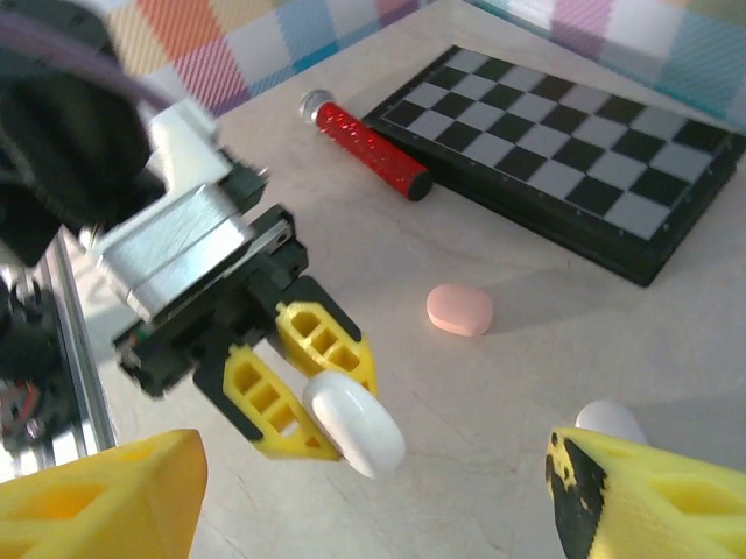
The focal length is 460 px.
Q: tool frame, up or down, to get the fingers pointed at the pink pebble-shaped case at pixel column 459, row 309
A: down
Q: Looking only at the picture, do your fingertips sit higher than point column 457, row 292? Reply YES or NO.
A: NO
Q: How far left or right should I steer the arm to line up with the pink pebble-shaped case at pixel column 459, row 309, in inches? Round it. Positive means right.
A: +3
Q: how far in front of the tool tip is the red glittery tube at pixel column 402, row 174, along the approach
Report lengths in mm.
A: 427
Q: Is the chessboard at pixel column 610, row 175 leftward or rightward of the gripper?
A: right
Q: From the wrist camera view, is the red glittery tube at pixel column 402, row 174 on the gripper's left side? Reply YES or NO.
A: NO
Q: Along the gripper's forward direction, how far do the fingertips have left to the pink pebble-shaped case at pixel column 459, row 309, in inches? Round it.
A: 11
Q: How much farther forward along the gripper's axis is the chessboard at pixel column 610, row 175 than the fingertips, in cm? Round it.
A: 37
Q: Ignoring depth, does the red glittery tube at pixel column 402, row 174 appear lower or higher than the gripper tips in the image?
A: higher
